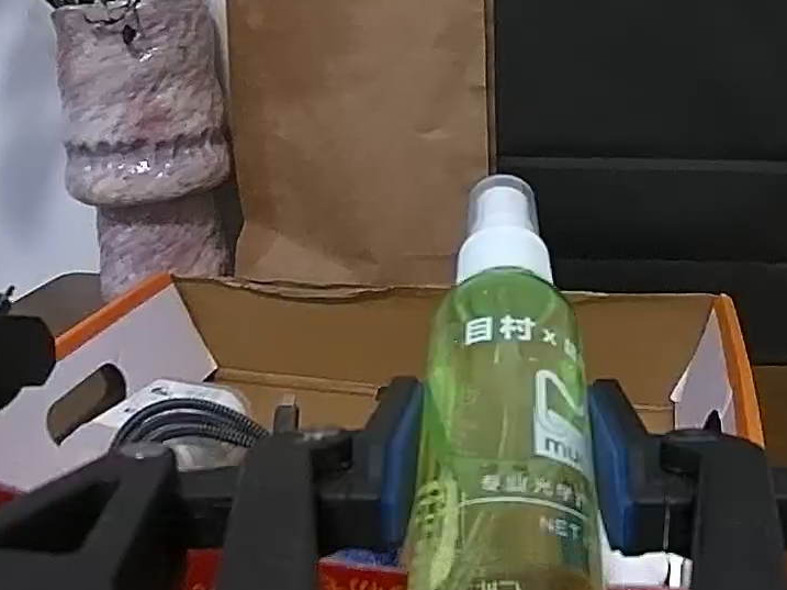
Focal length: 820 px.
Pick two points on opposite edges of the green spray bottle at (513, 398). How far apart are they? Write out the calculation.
True size ≈ 2.6 cm
Edge pixels: (425, 400), (585, 397)
Size in the image = sqrt((585 - 425)^2 + (400 - 397)^2) = 160 px
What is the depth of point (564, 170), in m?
0.493
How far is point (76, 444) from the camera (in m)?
0.339
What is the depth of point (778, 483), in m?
0.090
